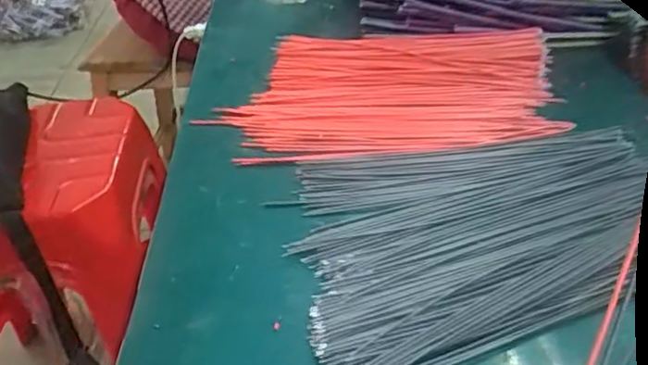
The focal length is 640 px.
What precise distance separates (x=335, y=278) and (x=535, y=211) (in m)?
0.10

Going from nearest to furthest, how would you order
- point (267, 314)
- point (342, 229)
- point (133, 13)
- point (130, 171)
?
point (267, 314) < point (342, 229) < point (130, 171) < point (133, 13)

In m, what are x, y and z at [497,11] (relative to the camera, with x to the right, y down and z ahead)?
(0.122, -0.120, 0.450)

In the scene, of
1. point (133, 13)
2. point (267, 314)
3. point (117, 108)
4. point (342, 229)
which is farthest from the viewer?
point (133, 13)

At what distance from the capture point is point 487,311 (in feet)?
0.84

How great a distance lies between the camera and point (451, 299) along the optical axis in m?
0.26

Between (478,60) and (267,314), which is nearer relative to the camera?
(267,314)

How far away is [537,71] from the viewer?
1.368 ft

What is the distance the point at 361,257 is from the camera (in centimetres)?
28.8

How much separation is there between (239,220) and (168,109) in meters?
1.33

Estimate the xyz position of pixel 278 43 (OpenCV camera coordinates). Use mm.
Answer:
(-33, -100, 459)

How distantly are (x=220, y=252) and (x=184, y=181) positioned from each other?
67mm

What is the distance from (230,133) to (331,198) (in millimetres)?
93

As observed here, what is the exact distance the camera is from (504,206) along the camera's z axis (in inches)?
12.12

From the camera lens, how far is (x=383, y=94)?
40.9cm

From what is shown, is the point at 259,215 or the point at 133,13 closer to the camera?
the point at 259,215

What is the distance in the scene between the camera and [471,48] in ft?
1.41

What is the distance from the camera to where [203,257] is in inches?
11.76

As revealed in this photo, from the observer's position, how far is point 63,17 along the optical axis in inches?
100.52

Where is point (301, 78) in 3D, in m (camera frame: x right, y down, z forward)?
(-0.015, -0.070, 0.429)

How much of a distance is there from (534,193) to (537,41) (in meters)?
0.16

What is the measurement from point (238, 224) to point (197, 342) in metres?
0.07

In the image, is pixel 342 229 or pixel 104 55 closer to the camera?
pixel 342 229
